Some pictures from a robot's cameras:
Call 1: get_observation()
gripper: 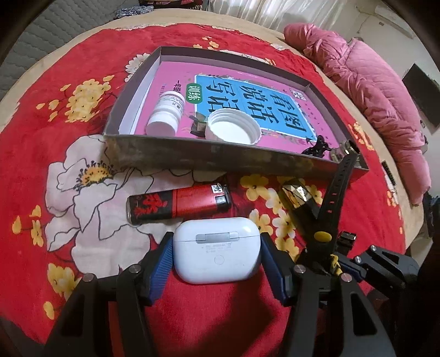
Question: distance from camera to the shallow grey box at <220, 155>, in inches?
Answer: 5

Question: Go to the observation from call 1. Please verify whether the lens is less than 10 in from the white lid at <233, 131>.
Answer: yes

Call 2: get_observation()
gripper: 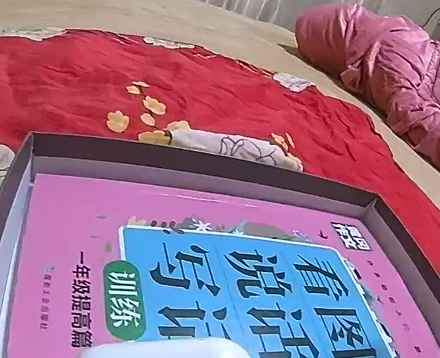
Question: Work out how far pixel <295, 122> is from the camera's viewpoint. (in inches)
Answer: 20

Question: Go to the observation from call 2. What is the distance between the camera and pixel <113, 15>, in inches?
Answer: 32

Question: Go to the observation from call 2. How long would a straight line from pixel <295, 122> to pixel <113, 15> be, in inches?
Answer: 22

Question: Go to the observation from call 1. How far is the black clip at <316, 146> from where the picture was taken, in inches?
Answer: 6

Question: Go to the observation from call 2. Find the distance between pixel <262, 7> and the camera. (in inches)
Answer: 105

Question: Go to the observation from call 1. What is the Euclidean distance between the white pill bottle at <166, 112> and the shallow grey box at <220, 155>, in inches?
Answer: 2

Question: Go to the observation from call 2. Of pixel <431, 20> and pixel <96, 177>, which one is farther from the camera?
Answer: pixel <431, 20>

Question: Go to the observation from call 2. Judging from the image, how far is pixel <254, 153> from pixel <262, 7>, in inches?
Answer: 105

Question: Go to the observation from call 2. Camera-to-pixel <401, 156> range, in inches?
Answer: 26

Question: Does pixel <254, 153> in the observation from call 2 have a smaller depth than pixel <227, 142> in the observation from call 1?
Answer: no

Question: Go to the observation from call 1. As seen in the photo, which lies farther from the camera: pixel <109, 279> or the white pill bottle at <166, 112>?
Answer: white pill bottle at <166, 112>

